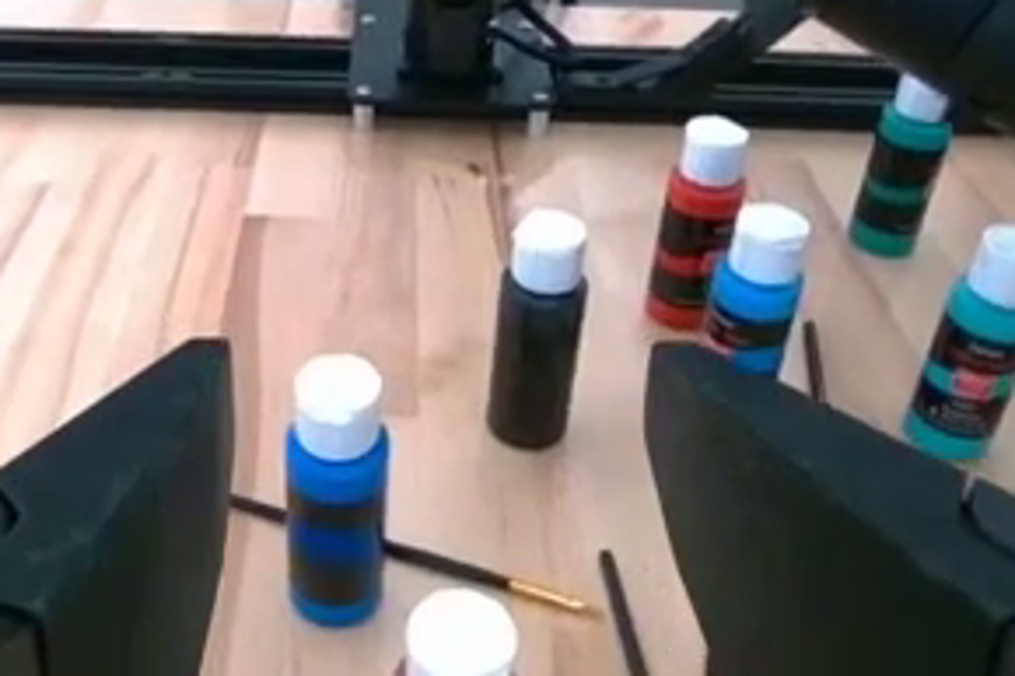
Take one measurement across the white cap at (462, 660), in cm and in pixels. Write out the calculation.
True size ≈ 2.6 cm
Opposite edges: (407, 660), (516, 660)
Size in the image = 516 - 407 = 109 px
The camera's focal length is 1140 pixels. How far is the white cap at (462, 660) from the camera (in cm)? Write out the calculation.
Distance from the camera = focal length · true size / size in the image = 1140 · 2.6 / 109 = 27.2 cm
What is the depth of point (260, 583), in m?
0.41
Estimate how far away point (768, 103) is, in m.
0.70
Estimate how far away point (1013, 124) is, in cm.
34.6
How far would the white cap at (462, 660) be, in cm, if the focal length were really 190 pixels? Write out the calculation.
Distance from the camera = focal length · true size / size in the image = 190 · 2.6 / 109 = 4.5 cm
